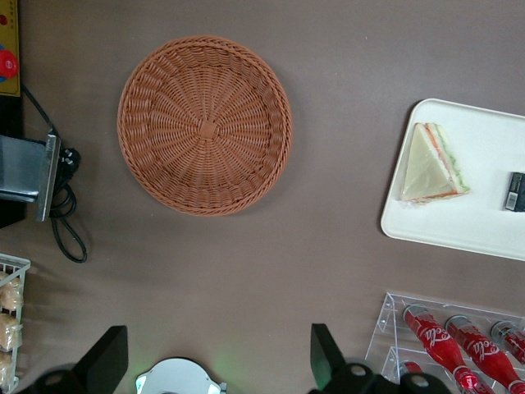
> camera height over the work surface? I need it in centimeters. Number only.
59.6
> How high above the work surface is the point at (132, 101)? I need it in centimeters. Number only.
4.6
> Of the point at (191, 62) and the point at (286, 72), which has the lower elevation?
point at (286, 72)
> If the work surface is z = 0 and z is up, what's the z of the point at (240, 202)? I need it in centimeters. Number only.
5.2
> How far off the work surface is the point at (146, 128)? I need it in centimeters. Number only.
1.9
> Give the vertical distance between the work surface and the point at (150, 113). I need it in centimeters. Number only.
1.5
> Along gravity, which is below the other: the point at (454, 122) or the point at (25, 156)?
point at (454, 122)
